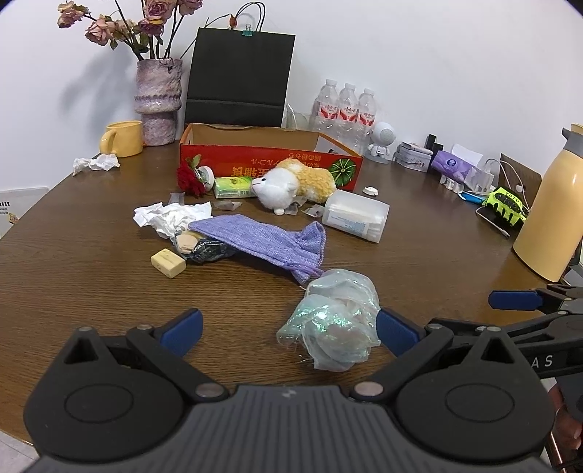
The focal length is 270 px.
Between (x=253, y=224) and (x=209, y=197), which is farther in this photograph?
(x=209, y=197)

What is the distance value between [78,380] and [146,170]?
0.51 meters

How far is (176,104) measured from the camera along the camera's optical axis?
598 millimetres

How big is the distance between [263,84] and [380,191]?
39.3 cm

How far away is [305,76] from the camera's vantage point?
2.294 feet

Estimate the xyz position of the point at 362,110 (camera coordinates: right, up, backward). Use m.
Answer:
(0.217, 0.405, -0.737)

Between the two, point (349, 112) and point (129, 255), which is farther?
point (349, 112)

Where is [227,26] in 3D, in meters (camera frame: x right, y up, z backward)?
(-0.177, 0.607, -0.562)

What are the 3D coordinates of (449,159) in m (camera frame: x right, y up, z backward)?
(0.489, 0.261, -0.708)

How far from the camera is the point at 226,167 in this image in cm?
42.3

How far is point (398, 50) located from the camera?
2.210 ft

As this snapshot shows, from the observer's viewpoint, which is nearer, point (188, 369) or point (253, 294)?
point (188, 369)

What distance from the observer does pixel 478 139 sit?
0.90 metres

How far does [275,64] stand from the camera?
57.2cm

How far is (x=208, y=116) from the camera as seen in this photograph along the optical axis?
61.8cm

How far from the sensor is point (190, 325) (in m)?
0.12

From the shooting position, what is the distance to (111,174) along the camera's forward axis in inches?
17.30

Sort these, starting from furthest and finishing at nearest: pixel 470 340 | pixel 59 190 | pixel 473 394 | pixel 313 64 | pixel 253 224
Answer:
pixel 313 64 > pixel 59 190 > pixel 253 224 > pixel 470 340 > pixel 473 394

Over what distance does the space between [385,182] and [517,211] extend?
381 mm

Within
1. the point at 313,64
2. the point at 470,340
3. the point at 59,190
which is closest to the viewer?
the point at 470,340

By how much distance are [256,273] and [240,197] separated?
0.585 ft

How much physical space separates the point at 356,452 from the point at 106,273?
27.2 centimetres

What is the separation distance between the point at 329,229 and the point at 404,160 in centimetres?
63.6
